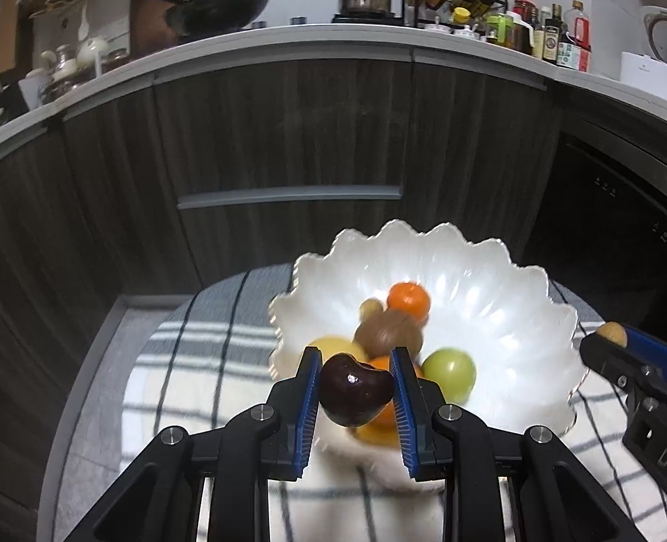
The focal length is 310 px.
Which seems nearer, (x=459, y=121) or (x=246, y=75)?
(x=246, y=75)

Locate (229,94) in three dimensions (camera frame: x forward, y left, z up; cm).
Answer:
(57.3, 23.8, 39.3)

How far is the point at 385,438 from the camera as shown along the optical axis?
0.189 m

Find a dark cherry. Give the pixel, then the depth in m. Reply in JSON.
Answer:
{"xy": [353, 390], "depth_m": 0.100}

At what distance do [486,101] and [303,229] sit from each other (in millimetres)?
569

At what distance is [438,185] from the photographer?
0.718 metres

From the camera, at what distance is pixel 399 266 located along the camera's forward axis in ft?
1.134

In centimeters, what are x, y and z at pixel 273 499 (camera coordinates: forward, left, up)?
(18.4, 5.0, -17.4)

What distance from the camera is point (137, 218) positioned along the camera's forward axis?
2.469 ft

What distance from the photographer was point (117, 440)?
60.7 cm

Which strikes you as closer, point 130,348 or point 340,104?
point 340,104

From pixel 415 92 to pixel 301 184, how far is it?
1.138 ft

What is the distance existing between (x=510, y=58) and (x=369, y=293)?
63.6cm

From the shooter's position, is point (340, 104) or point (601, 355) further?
point (340, 104)

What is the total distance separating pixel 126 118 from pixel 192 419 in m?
0.732

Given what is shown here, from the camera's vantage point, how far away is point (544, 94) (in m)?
0.534

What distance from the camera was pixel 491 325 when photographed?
30.0cm

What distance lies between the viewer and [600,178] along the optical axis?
44.2cm
